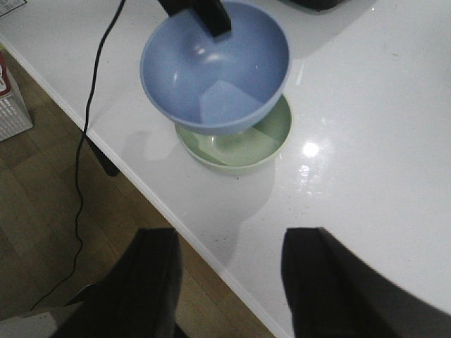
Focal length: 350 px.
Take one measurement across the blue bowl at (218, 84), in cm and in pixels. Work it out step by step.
Real size ≈ 13.3 cm
Edge pixels: (143, 86), (289, 53)
Size in the image = √((289 − 143)² + (86 − 53)²) = 150 px
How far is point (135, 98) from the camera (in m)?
0.48
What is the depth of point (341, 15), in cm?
55.9
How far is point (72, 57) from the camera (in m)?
0.52
